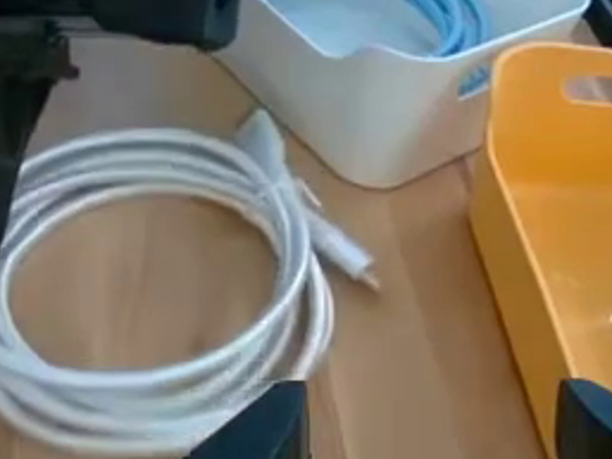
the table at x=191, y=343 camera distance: 295 millimetres.
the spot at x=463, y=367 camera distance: 308 millimetres.
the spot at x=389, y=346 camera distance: 309 millimetres.
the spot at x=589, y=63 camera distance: 347 millimetres.
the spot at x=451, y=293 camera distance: 334 millimetres.
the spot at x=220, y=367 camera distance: 274 millimetres.
